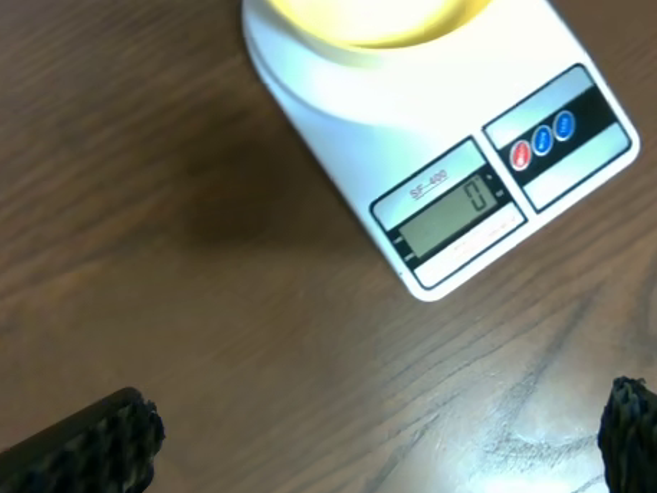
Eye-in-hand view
**Estimate depth: the spot at (644, 233). (Unit: inches) No need to be exact. Number only.**
10

**Estimate depth: the spot at (79, 108). (Unit: inches) No need to be exact. Number only.**
11

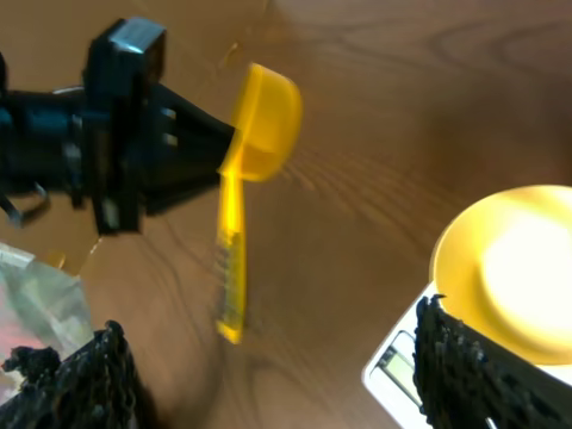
**Estimate depth: the spot at (22, 112). (Unit: inches) No need to be exact. Number only.**
7

**Estimate depth: the spot at (527, 76). (Unit: inches) No need to be exact. Number only.**
16

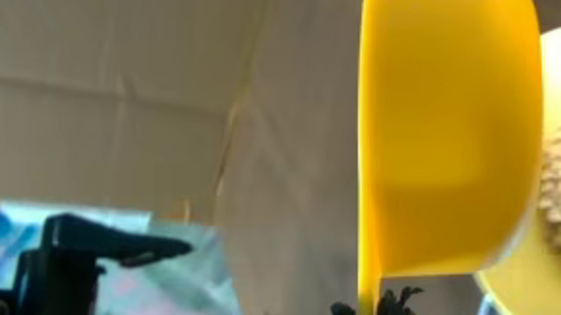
**Estimate depth: the spot at (409, 200). (Unit: inches) No need to be exact. Number only.**
4

**Estimate depth: the spot at (554, 105). (Unit: inches) No need to be exact. Number only.**
11

